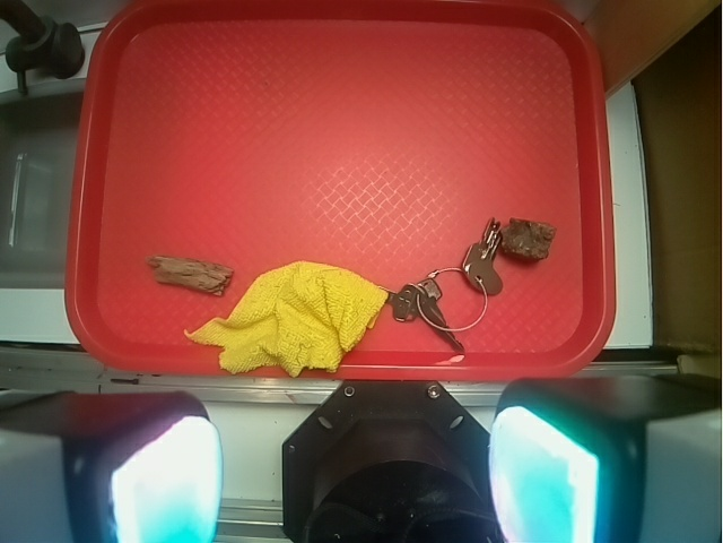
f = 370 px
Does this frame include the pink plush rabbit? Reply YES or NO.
NO.
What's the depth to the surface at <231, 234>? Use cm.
29.0
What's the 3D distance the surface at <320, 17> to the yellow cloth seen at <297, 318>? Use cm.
24.8
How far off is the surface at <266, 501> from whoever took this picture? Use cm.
27.9
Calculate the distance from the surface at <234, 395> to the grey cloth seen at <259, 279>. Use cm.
Not found.
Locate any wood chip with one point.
<190, 275>
